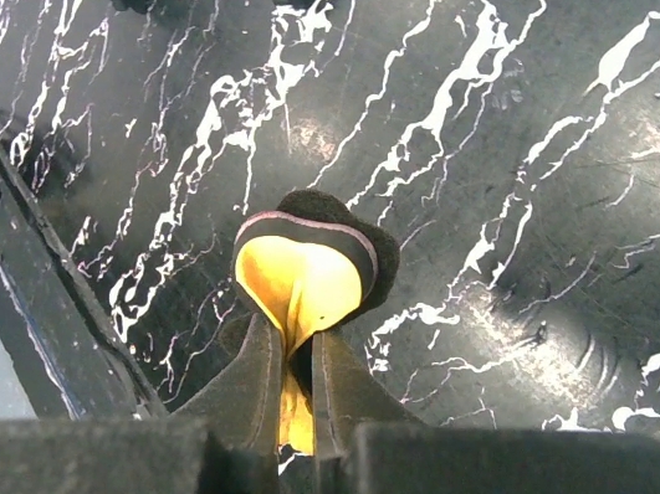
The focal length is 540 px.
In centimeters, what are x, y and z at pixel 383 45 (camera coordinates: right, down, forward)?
(2.8, -10.6, 28.5)

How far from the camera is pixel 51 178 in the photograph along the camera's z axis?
1.526ft

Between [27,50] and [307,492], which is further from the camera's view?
[27,50]

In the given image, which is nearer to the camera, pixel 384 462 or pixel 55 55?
pixel 384 462

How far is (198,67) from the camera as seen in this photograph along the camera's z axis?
0.36 m

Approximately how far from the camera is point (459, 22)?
263 millimetres

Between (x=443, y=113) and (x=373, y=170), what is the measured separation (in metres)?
0.05

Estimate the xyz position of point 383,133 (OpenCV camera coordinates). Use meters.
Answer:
(0.028, -0.059, 0.285)

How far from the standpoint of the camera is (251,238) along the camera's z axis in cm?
12.2

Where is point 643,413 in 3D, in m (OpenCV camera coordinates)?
(0.127, 0.068, 0.222)

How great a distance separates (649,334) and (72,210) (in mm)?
420

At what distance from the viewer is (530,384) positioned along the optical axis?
0.808 ft

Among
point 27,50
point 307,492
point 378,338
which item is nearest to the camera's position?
point 378,338

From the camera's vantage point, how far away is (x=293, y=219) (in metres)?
0.12

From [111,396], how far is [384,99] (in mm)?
321

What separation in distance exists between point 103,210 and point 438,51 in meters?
0.29

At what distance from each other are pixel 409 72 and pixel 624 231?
0.414 feet

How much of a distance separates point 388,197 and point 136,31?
0.25 metres

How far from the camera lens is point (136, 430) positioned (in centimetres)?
3.4

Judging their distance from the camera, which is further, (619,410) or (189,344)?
(189,344)

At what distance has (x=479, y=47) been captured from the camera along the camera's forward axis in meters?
0.26

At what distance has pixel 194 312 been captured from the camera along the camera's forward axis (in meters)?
0.37

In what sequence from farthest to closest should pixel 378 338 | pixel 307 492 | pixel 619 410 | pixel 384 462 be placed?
pixel 307 492 → pixel 378 338 → pixel 619 410 → pixel 384 462
